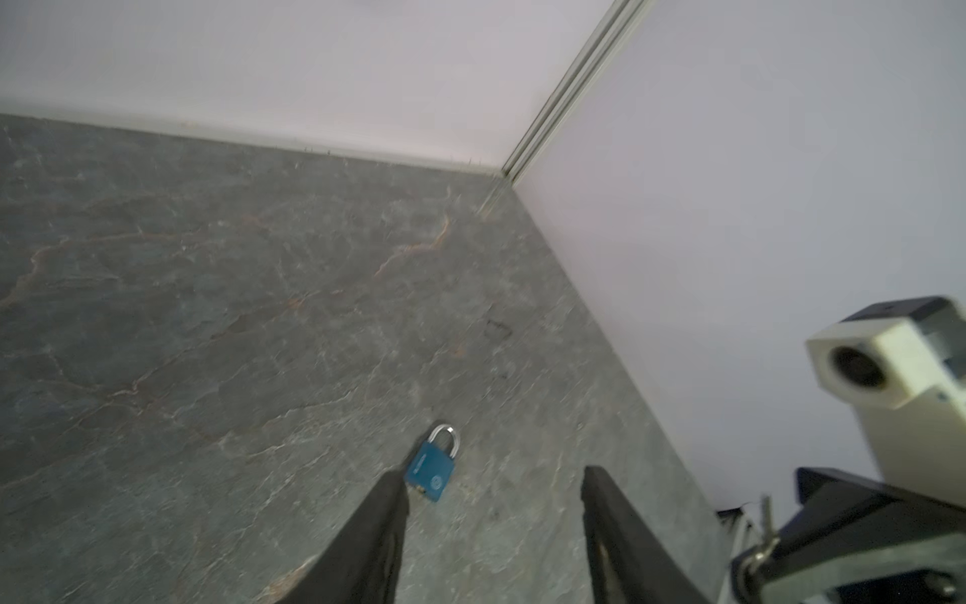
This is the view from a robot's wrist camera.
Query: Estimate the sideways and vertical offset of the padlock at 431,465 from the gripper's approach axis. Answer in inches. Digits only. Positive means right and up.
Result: -2.0, -7.0
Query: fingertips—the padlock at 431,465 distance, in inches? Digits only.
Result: 9.4
